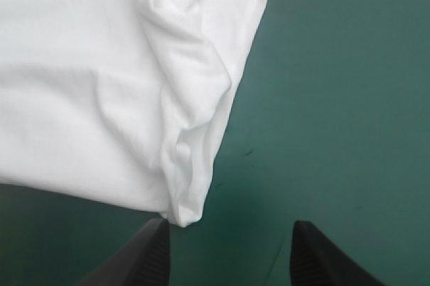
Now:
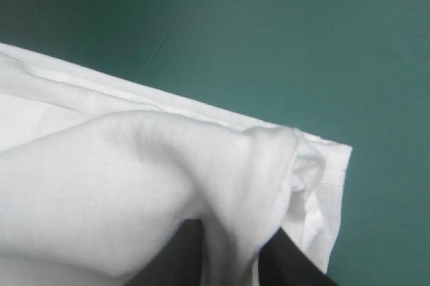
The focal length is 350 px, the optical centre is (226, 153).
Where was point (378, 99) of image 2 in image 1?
out of view
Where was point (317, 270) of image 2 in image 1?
on the gripper
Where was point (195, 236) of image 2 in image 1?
on the gripper
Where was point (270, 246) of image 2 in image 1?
on the gripper
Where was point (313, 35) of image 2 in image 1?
out of view
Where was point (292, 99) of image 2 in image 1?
out of view
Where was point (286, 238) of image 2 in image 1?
on the gripper
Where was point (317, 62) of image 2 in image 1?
out of view
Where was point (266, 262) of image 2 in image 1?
on the gripper
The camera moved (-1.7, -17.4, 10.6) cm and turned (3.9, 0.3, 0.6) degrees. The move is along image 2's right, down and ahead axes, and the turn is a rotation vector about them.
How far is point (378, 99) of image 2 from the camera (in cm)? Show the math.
In image 1: out of view, so can't triangulate
Depth: about 17.8 cm
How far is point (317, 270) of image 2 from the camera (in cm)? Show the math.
In image 1: it moves with the camera, so can't triangulate
Depth: about 8.8 cm
